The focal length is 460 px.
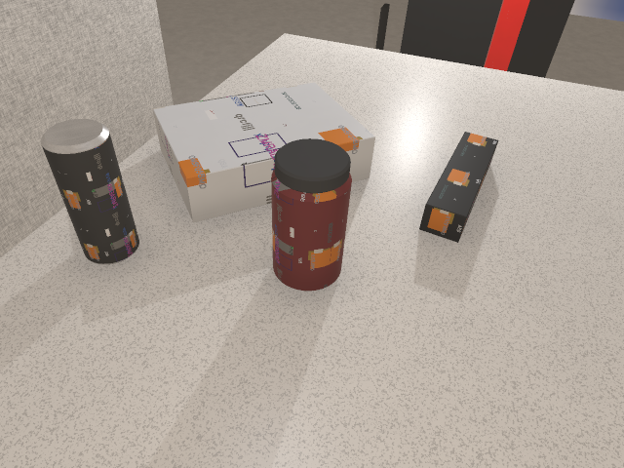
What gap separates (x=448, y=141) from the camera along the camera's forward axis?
2.183 feet

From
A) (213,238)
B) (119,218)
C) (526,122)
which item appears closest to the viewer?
(119,218)

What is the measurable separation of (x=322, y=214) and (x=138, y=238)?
0.213m

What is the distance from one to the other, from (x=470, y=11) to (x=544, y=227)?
5.242ft

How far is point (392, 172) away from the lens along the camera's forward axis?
60.1 centimetres

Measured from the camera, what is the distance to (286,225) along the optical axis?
39.0cm

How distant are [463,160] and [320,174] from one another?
271mm

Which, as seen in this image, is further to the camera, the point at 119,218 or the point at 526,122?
the point at 526,122

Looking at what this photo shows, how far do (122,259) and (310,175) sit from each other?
0.221 metres

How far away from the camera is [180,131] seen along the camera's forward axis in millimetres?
539

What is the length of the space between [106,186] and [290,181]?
0.545 ft

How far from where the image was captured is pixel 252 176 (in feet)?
1.656

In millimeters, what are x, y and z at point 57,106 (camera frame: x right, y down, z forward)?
(-475, -237, 865)

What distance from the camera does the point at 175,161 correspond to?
513 millimetres

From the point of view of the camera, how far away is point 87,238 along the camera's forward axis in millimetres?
430

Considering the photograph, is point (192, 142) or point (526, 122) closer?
point (192, 142)

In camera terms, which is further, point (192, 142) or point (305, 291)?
point (192, 142)

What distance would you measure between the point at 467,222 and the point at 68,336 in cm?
41.9

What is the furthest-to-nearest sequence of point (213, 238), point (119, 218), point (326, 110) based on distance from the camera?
point (326, 110) > point (213, 238) > point (119, 218)

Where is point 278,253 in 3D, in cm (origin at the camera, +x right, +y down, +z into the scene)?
(-3.1, 1.7, 42.1)

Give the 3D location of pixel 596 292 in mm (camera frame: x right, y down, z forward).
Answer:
(280, 57, 458)

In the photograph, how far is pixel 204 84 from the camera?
2.729 m

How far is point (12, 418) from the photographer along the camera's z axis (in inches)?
13.32
